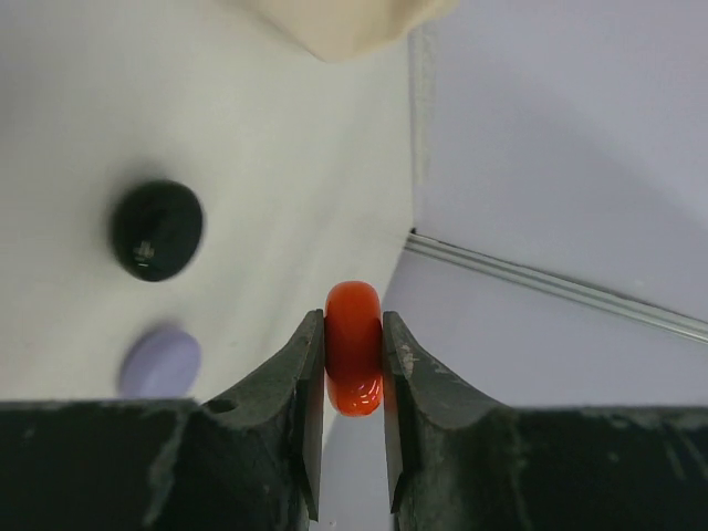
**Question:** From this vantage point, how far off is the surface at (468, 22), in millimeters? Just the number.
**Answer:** 453

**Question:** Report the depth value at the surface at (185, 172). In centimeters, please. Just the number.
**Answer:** 22.2

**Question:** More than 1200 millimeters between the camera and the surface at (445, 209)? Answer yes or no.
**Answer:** No.

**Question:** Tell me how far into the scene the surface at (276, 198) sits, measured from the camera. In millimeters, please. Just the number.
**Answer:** 321

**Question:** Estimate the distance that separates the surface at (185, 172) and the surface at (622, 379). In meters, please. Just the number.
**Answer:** 0.858

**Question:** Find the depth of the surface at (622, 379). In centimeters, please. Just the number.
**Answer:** 79.8

